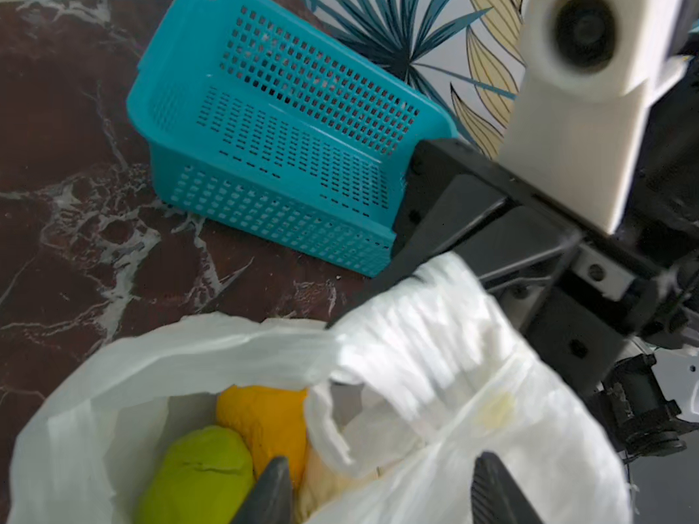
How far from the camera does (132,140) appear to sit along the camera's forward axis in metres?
0.436

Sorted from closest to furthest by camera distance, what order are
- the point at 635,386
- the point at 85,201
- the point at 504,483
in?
the point at 504,483
the point at 85,201
the point at 635,386

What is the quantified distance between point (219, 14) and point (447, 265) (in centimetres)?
47.4

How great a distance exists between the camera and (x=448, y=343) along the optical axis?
0.386ft

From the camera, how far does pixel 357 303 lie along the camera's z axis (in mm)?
121

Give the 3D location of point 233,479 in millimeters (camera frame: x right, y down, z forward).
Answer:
(-64, 114, 268)

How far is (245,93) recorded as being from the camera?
543 mm

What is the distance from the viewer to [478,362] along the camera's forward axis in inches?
4.67

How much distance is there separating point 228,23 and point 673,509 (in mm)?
806

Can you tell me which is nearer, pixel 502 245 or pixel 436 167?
pixel 502 245

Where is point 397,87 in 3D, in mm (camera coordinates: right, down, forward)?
(65, -215, 558)

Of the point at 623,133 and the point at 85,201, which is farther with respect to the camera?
the point at 85,201

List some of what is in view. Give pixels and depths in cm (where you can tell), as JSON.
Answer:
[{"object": "green pear", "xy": [197, 489], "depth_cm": 26.1}, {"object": "orange pear", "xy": [265, 421]}]

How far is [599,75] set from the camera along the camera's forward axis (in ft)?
0.370

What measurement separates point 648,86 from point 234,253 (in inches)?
14.79

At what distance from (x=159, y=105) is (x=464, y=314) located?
0.343m

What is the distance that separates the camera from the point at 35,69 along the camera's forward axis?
1.371 ft

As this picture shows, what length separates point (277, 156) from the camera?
525 mm
